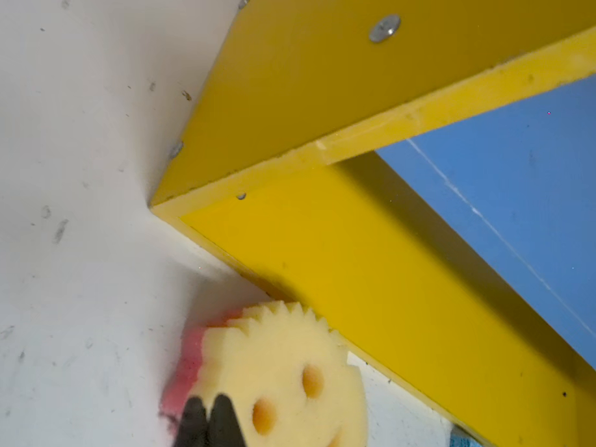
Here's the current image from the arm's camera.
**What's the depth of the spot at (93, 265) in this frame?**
Close to 19.7 cm.

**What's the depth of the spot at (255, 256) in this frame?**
Close to 26.4 cm.

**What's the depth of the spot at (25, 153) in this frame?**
Close to 18.0 cm.

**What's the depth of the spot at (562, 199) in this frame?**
Close to 22.8 cm.

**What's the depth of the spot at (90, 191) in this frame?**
Close to 20.1 cm.

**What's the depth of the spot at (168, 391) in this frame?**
Close to 21.9 cm.

